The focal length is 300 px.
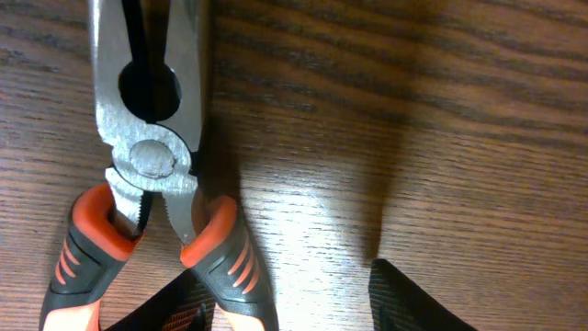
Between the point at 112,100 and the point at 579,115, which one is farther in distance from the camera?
the point at 579,115

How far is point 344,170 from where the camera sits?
83 millimetres

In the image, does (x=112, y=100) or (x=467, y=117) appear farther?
(x=467, y=117)

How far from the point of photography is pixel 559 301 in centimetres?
11.9

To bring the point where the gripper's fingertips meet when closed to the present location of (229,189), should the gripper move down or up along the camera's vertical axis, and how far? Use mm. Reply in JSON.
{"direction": "up", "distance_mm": 28}

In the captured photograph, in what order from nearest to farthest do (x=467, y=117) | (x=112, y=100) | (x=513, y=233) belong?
(x=112, y=100)
(x=467, y=117)
(x=513, y=233)

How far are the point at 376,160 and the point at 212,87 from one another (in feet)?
0.154

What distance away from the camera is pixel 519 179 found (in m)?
0.090

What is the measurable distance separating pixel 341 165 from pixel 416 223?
34 mm

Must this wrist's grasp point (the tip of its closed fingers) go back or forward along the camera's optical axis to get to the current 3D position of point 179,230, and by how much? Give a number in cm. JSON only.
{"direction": "back", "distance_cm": 2.3}

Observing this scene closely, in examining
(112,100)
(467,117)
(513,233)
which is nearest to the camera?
(112,100)

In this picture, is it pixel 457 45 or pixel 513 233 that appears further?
pixel 513 233

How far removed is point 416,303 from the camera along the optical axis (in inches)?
2.54

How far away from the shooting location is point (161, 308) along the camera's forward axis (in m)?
0.062

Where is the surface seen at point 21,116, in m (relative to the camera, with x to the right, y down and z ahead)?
(-0.063, -0.011, 0.069)

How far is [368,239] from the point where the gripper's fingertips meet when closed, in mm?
27

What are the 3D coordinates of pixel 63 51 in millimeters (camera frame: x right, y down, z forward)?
(-49, -25, 64)

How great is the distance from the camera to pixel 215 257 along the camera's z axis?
0.242 ft

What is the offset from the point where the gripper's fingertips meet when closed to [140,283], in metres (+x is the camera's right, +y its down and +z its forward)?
(-0.049, 0.004, 0.002)

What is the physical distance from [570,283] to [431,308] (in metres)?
0.096

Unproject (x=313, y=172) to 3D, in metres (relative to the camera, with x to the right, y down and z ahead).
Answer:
(0.006, 0.002, 0.083)

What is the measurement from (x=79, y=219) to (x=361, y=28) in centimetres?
7.7

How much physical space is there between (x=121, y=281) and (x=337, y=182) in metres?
0.076

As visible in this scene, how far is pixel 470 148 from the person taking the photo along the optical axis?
0.273 feet

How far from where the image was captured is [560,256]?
0.351 feet

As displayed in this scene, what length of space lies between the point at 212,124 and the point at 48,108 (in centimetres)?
3.8

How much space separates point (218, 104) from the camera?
0.072 meters
